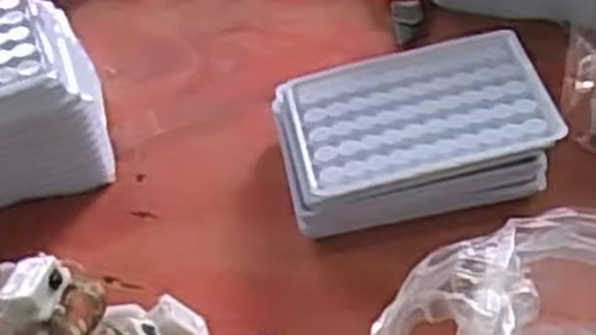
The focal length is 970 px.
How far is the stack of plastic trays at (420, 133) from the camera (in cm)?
51.6
